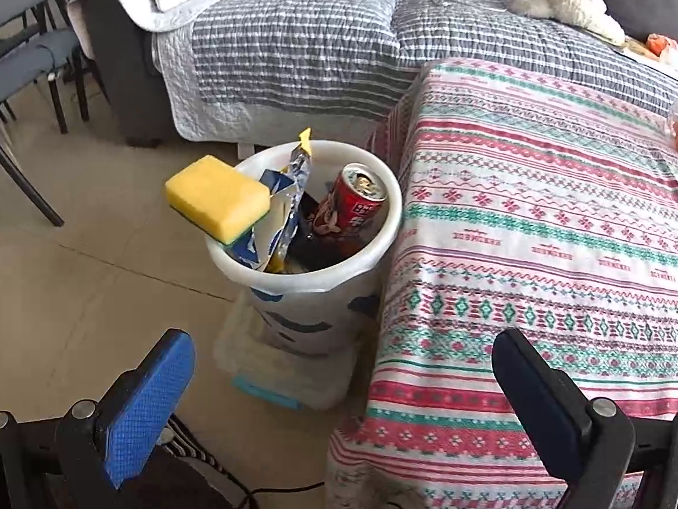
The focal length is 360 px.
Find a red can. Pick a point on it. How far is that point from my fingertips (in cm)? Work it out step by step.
Where the fingertips would meet: pixel (346, 322), depth ~ 13.1 cm
Red can: pixel (357, 193), depth ~ 31.0 cm
Forward = object depth - fingertip depth = 31.0 - 13.1 = 17.9 cm
Right of the fingertips ~ 1.0 cm
Down from the fingertips ~ -6.6 cm
Distance = sqrt(forward**2 + right**2 + down**2) = sqrt(17.9**2 + 1.0**2 + (-6.6)**2) = 19.1 cm
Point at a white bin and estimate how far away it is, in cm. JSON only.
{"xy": [315, 314], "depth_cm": 32.2}
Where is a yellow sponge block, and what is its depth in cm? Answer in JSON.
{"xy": [218, 198], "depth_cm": 28.0}
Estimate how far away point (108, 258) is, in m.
0.647
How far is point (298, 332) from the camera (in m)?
0.363
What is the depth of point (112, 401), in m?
0.064
